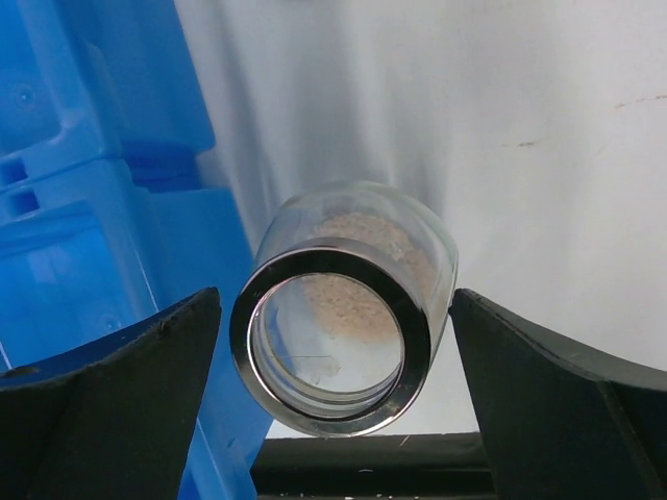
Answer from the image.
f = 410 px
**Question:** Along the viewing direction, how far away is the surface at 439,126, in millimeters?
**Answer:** Looking through the camera, the surface at 439,126 is about 213 mm away.

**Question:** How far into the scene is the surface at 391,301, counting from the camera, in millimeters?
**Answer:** The z-distance from the camera to the surface at 391,301 is 123 mm.

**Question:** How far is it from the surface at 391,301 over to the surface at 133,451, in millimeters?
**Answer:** Measured point to point, the surface at 391,301 and the surface at 133,451 are 76 mm apart.

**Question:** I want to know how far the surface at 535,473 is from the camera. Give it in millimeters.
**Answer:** The distance between the camera and the surface at 535,473 comes out to 87 mm.

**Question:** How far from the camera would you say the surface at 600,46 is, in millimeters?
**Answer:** The z-distance from the camera to the surface at 600,46 is 193 mm.

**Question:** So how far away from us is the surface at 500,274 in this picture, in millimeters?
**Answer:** The scene depth at the surface at 500,274 is 222 mm.

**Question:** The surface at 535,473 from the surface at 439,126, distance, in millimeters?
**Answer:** The straight-line distance between the surface at 535,473 and the surface at 439,126 is 170 mm.

